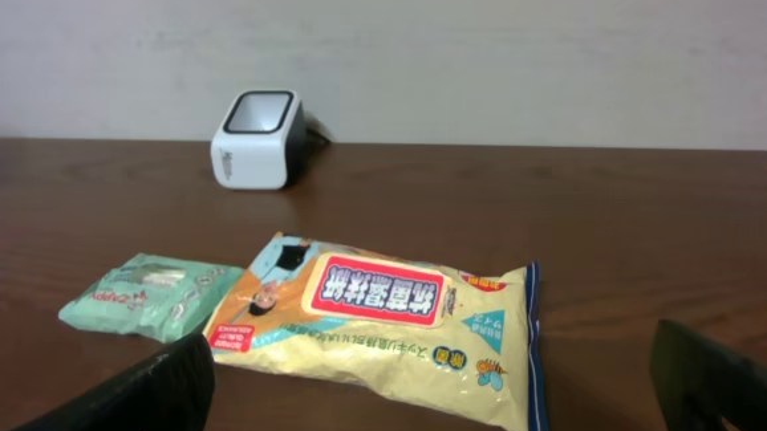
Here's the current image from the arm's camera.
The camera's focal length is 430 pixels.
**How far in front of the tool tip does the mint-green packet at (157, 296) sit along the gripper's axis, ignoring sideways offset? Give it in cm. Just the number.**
17.8

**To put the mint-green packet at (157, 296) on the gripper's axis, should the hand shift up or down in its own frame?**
down

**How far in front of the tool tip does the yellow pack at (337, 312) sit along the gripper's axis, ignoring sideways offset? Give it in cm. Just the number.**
14.7

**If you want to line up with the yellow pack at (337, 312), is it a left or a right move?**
left

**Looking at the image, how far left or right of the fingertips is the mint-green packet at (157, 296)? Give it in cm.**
18.9 left

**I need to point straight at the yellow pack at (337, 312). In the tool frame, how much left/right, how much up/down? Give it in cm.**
5.3 left, then 10.1 down

